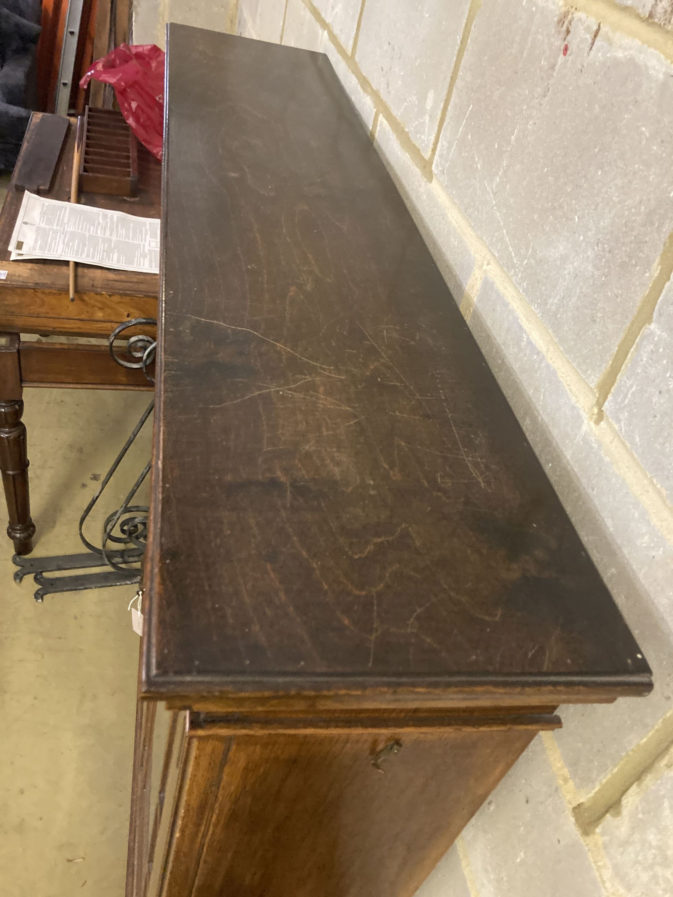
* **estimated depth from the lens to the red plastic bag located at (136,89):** 1.898 metres
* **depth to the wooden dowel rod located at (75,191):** 1.704 metres
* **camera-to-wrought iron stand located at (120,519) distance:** 1.988 metres
